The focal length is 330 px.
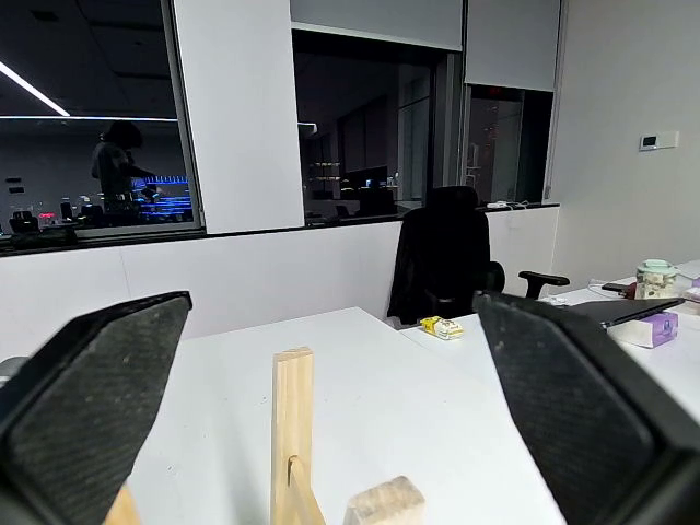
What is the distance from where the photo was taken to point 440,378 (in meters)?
0.670

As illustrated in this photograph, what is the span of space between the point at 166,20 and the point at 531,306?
179.4cm

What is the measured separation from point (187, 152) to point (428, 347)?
127.6 cm

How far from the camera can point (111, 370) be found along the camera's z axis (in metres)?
0.066

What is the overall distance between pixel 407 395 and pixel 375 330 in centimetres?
29.7

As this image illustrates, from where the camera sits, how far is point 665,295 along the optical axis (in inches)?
34.05

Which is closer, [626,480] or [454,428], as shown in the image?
[626,480]

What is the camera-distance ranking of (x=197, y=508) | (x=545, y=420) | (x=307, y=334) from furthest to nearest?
1. (x=307, y=334)
2. (x=197, y=508)
3. (x=545, y=420)

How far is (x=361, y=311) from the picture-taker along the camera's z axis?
3.440ft

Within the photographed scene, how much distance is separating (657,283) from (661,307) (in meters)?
0.130

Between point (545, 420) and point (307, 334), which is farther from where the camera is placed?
point (307, 334)

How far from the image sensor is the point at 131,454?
71 mm

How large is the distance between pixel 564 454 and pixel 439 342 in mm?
790

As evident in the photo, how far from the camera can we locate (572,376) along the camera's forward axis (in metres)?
0.060

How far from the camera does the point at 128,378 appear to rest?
0.071 m

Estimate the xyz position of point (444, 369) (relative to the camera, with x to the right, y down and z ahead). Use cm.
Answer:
(22.2, 18.5, 70.6)

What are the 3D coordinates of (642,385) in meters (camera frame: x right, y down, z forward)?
(0.048, 0.016, 0.053)

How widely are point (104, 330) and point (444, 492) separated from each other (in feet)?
1.573

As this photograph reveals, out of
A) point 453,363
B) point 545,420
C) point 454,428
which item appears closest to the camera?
point 545,420

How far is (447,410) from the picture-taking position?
1.890 feet

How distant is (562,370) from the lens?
0.205 ft

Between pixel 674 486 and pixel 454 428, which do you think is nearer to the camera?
pixel 674 486

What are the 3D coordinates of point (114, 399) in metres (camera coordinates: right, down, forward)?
(-0.045, 0.023, 0.066)
